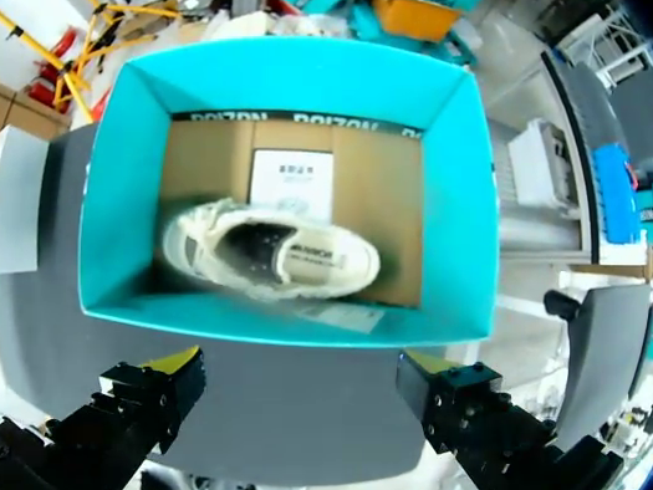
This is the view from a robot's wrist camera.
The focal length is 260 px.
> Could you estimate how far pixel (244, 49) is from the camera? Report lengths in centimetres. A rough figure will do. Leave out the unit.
21
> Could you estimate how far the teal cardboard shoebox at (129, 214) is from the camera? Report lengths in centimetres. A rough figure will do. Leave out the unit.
25
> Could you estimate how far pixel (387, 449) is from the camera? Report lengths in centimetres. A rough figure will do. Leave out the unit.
34
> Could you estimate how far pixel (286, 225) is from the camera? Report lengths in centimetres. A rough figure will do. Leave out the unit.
28
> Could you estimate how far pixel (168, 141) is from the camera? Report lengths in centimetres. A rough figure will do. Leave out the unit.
33
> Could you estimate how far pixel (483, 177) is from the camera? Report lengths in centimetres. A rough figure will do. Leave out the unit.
23
